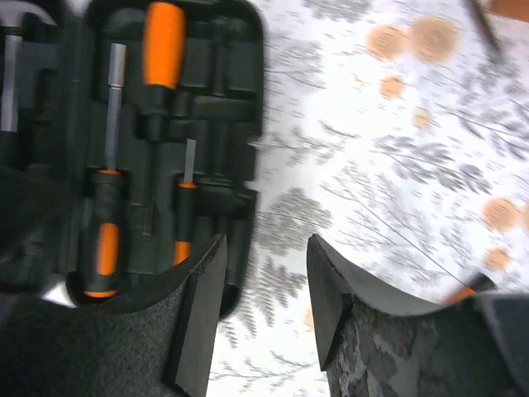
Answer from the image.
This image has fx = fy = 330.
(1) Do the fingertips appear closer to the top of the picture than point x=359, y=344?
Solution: Yes.
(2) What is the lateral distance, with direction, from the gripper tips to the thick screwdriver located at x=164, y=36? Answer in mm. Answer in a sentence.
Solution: Taken left-right from the claw, the thick screwdriver located at x=164, y=36 is located 78 millimetres left.
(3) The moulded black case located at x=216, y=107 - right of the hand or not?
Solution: no
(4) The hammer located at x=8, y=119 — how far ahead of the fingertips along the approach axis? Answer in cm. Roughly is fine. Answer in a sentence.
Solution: The forward distance from the fingertips along the tool axis to the hammer located at x=8, y=119 is 13 centimetres.
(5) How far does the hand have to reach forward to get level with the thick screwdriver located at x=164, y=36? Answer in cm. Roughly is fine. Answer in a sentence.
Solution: The axial distance from the jaws to the thick screwdriver located at x=164, y=36 is 17 centimetres.
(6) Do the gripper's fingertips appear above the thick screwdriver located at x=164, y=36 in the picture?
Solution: No.
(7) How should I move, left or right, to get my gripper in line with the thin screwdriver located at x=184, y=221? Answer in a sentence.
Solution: Relative to the gripper, the thin screwdriver located at x=184, y=221 is on the left.
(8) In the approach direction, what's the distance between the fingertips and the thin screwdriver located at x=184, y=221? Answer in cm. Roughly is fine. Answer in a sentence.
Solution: Looking down the gripper's axis, the fingertips are behind the thin screwdriver located at x=184, y=221 by 7 centimetres.
